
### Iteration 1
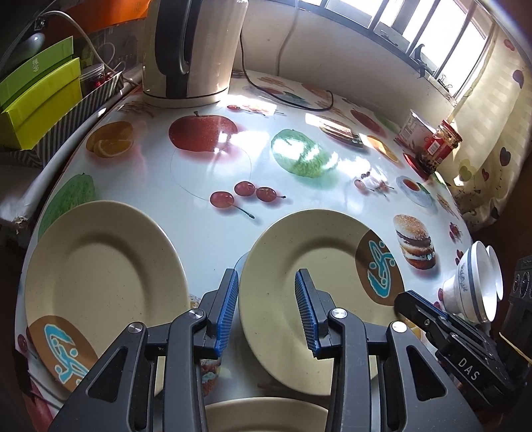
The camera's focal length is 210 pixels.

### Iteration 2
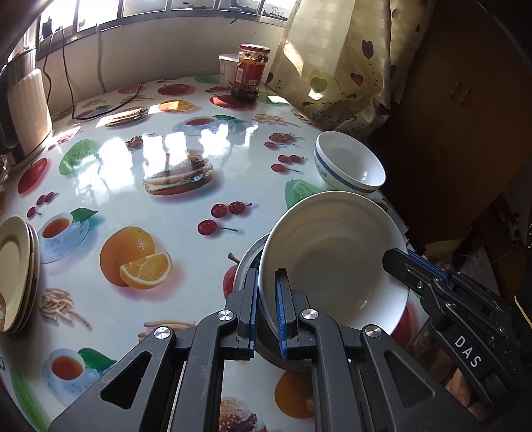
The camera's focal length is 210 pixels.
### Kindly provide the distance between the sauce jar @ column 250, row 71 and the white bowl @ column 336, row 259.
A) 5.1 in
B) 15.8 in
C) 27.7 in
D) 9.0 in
B

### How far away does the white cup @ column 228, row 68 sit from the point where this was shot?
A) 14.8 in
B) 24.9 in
A

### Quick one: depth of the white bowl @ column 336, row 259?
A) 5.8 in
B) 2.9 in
A

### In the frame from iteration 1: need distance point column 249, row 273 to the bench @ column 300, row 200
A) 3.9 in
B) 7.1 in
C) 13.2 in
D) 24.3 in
A

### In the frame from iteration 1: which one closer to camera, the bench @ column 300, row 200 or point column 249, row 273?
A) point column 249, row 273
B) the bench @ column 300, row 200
A

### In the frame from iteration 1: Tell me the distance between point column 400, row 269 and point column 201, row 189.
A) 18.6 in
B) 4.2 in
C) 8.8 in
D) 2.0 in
C

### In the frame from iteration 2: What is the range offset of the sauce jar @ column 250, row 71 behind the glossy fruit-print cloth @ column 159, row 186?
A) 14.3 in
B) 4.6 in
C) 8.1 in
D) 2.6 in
B

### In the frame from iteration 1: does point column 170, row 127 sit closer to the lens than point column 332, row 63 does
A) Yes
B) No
A

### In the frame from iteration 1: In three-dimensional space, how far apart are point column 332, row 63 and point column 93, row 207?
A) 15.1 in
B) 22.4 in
B

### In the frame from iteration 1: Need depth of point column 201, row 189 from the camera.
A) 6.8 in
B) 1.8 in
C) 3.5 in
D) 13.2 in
A

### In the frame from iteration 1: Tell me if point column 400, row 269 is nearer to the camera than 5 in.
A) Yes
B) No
B

